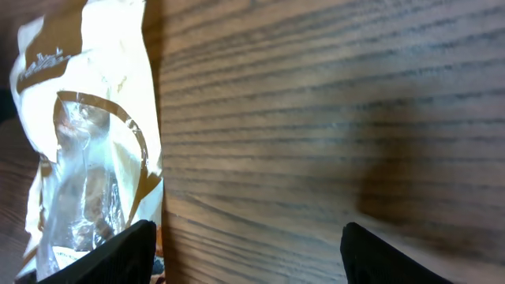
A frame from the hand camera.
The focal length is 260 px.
Input: As the wrist camera sees it, which direction, left or right, brings the gripper toward contact with the tan packet seen at x=83, y=91?
[A] right [B] left
Output: B
Input: Using the usual image convention with the origin at the top-left corner, which has a smaller row index: the white label seen at x=67, y=255 or the tan packet seen at x=83, y=91?
[A] the white label [B] the tan packet
Output: B
Input: Are both of these false from the camera's view: 'the tan packet seen at x=83, y=91 is left of the gripper' and 'the gripper is right of the tan packet seen at x=83, y=91'?
[A] no [B] yes
Output: A
Input: Which side of the image has the white label seen at x=67, y=255 in it, left or right?
[A] right [B] left
Output: B
